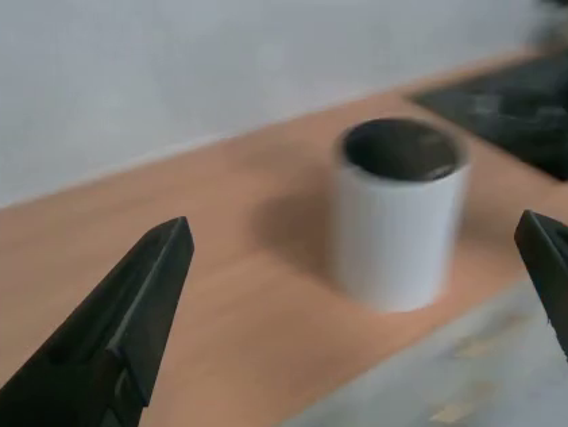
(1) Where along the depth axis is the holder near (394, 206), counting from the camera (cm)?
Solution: It's about 43.3 centimeters away.
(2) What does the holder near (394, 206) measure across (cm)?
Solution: About 13.7 centimeters, judging by the image.
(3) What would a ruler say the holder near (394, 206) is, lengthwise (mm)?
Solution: My estimate is 231 millimeters.
